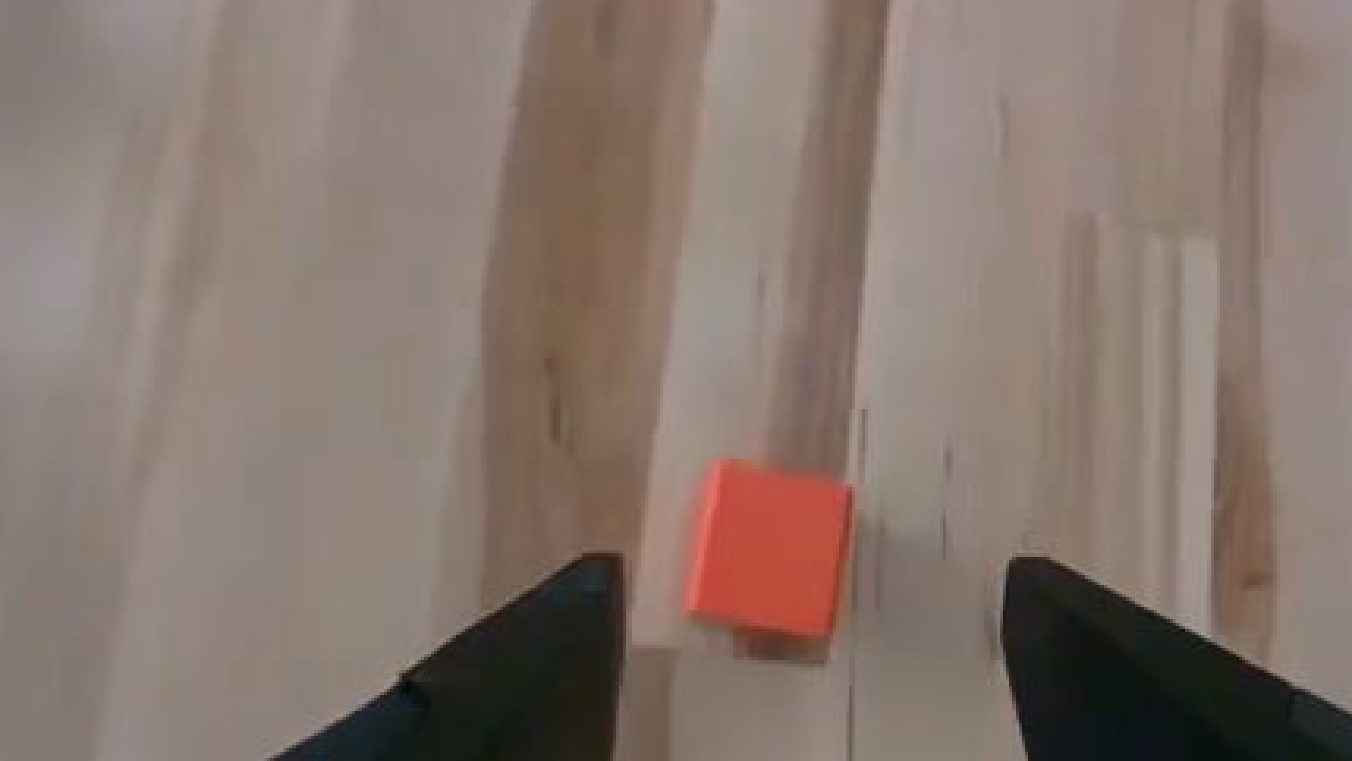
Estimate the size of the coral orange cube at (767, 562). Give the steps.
True size ≈ 3.1 cm
Opposite edges: (757, 627), (783, 471)
Size in the image = √((783 - 757)² + (627 - 471)²) = 158 px
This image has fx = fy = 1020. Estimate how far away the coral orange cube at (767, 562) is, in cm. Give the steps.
Depth = focal length · true size / size in the image = 1020 · 3.1 / 158 = 20.0 cm
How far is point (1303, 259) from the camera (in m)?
0.255
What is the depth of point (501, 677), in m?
0.075
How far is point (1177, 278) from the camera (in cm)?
25.1
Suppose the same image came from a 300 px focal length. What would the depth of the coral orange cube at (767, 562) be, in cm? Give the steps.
Depth = focal length · true size / size in the image = 300 · 3.1 / 158 = 5.9 cm
